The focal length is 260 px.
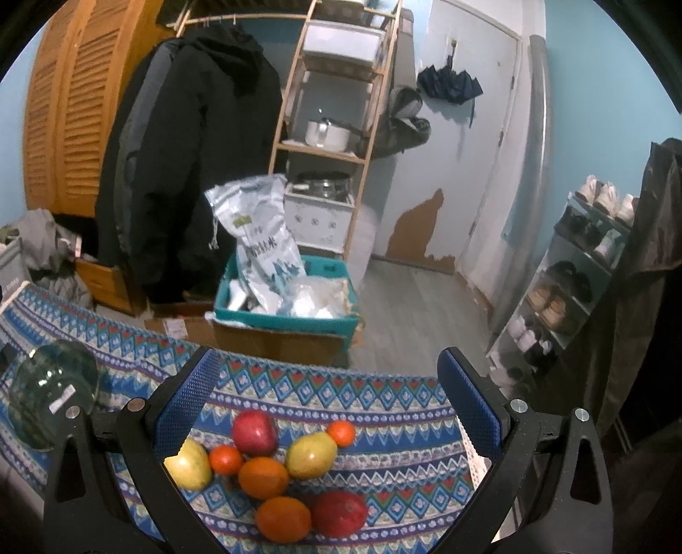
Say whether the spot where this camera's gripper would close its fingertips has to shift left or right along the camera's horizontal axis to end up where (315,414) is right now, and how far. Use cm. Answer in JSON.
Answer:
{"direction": "left", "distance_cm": 2.5}

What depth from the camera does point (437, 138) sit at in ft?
4.503

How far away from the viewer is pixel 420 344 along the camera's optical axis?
1.142 m

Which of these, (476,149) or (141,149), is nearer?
(141,149)

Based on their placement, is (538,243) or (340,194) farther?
(538,243)

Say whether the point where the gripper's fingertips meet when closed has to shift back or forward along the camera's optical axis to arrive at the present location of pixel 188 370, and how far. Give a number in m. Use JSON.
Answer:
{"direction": "back", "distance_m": 0.047}

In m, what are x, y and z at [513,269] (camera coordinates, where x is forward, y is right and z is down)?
(1.206, 1.024, -0.037)

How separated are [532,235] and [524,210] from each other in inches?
8.61

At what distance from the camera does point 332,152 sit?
0.750 meters

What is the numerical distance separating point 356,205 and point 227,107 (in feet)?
1.586

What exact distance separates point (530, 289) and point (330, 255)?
879 mm

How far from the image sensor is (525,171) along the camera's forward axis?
47.23 inches

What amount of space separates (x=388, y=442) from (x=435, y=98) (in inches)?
66.39

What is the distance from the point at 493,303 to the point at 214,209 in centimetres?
168.4

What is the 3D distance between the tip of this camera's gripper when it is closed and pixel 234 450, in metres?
0.276

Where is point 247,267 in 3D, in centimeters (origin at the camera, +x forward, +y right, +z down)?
(64.3, -20.9, -2.1)

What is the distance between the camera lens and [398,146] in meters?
0.792

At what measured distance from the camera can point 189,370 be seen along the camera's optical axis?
0.270 ft

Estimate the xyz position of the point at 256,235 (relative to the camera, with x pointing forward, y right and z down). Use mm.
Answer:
(640, -184, -100)

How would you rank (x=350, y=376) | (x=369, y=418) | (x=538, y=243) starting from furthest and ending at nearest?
1. (x=538, y=243)
2. (x=350, y=376)
3. (x=369, y=418)

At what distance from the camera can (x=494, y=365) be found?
106.2 cm

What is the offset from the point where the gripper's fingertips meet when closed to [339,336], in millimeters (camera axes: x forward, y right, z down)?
(515, 22, 115)

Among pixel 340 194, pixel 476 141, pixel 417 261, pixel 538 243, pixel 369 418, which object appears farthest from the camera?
pixel 417 261

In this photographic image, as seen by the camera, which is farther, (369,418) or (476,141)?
(476,141)

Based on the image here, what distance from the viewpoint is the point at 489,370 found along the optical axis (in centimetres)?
103.8

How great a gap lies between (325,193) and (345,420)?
28.91 inches

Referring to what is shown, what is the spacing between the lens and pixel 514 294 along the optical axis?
1197mm
